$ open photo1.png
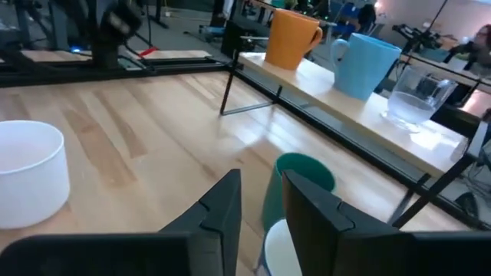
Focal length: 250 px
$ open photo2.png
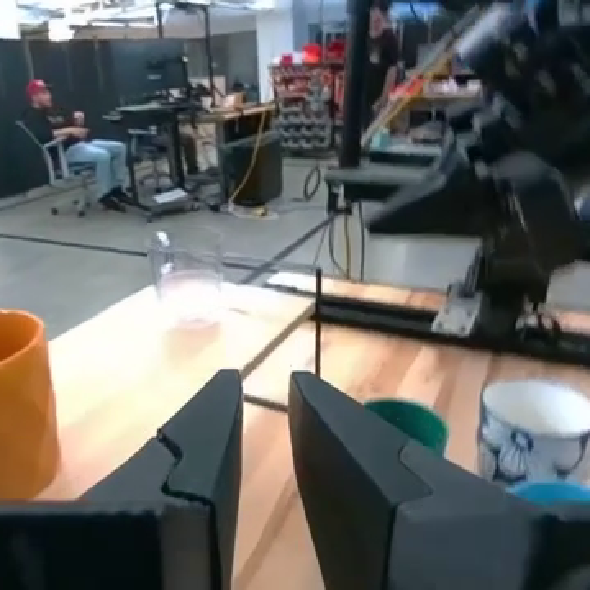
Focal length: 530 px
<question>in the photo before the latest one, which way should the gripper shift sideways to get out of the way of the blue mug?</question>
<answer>left</answer>
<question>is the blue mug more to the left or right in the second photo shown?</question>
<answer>right</answer>
